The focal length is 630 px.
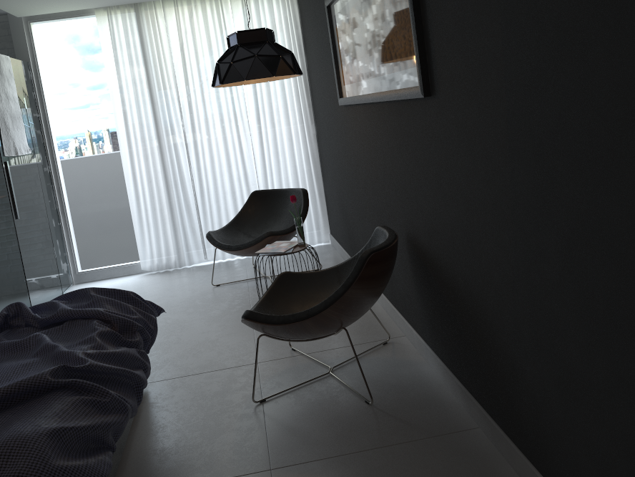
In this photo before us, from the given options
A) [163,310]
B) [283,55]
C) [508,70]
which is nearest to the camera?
[508,70]

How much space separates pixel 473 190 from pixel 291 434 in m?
1.31

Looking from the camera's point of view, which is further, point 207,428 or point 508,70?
point 207,428

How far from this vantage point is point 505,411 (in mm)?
2328

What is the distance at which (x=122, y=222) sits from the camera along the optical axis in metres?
6.05

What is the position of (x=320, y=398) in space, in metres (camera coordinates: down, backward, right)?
(0.75, -3.06, 0.01)

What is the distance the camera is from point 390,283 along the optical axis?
389 centimetres

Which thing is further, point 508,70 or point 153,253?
point 153,253

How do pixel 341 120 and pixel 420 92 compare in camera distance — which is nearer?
pixel 420 92

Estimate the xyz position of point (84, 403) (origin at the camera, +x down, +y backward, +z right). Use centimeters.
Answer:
(55, -217, -79)

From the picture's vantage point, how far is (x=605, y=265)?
4.92 ft

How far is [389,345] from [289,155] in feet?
9.61

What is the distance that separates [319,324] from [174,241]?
342 cm

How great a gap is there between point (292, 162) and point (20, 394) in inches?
162

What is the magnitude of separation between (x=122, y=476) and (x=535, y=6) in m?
2.30

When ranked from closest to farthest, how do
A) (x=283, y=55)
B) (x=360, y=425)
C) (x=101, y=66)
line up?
(x=360, y=425)
(x=283, y=55)
(x=101, y=66)

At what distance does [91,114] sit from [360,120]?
306 centimetres

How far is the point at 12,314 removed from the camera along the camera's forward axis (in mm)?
2949

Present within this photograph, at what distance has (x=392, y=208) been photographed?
3.49 meters

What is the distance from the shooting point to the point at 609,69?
1.33 m

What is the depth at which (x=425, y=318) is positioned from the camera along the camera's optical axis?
10.5 feet

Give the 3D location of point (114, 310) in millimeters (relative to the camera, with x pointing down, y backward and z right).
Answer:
(329, -2929, -935)

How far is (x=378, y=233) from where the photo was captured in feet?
11.0
